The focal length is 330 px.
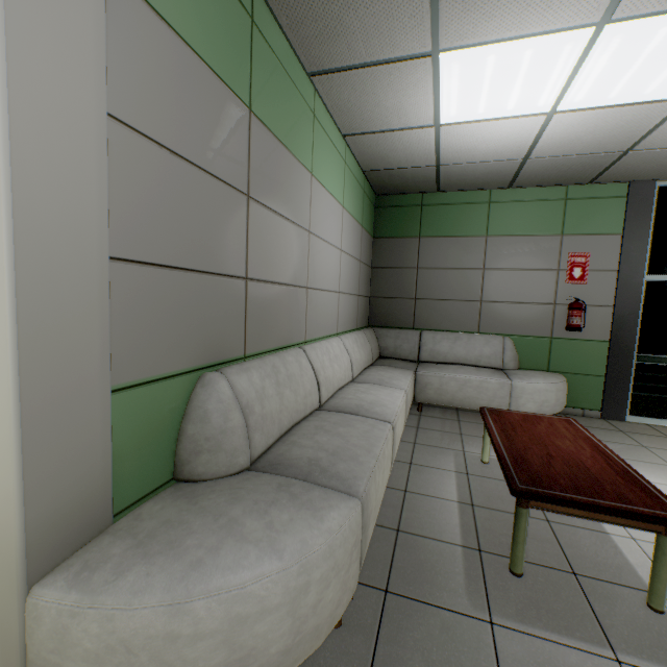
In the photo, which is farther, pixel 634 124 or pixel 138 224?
pixel 634 124

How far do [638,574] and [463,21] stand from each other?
350cm

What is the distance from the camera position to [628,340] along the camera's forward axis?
15.2ft

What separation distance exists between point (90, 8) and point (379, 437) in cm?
235

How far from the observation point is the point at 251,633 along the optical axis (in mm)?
1060

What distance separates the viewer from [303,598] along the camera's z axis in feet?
3.84

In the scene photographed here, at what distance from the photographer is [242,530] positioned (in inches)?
47.8

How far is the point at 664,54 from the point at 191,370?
3723 millimetres

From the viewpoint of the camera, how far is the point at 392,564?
192cm

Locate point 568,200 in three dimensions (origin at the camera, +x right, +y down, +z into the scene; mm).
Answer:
(3356, -1897, 4762)

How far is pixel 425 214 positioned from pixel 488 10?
3372mm

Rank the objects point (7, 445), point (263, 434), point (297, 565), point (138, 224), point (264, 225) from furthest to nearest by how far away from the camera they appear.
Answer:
point (264, 225) > point (263, 434) > point (138, 224) > point (297, 565) > point (7, 445)

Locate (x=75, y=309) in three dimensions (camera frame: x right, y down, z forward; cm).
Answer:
(-84, -8, 109)

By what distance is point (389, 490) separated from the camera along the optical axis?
2682 millimetres

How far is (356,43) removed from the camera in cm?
233

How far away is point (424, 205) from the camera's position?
5.35 m

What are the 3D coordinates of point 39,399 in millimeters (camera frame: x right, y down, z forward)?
(-891, 200, 1009)

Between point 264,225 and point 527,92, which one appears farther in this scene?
point 527,92

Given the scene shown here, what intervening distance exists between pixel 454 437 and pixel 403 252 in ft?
9.94

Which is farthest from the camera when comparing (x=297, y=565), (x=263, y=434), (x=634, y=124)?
(x=634, y=124)

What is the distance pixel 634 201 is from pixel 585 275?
3.60 ft

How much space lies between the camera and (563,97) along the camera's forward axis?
283 cm

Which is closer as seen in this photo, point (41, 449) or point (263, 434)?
point (41, 449)
